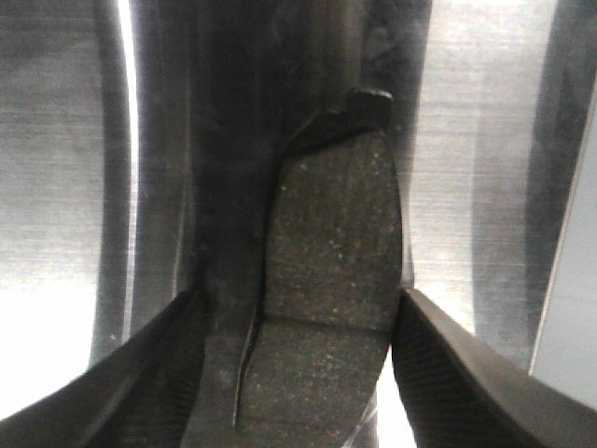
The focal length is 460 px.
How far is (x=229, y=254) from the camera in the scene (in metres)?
0.130

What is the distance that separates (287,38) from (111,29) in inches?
1.72

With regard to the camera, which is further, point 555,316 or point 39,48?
point 555,316

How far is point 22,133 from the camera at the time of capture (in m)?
0.122

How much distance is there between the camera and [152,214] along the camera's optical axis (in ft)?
0.420

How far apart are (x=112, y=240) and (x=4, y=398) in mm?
66

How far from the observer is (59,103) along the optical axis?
12.1cm

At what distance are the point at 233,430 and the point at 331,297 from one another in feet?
0.184

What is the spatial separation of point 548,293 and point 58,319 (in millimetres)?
145

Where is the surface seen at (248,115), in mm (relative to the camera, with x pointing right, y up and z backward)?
(-13, 24, -118)

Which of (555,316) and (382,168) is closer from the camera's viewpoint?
(382,168)

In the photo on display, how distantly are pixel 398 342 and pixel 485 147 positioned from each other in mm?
56

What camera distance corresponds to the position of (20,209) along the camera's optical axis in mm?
128

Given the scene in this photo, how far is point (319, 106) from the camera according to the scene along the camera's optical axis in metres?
0.117

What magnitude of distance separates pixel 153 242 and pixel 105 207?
1.6 centimetres

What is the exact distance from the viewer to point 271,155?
12.1 cm

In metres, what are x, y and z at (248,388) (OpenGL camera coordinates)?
(-0.013, -0.048, -0.124)

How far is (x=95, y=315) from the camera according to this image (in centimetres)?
13.9

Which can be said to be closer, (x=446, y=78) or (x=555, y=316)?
(x=446, y=78)

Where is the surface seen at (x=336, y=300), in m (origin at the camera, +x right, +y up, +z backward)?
(0.010, -0.023, -0.116)

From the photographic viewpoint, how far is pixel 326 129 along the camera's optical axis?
11.8cm
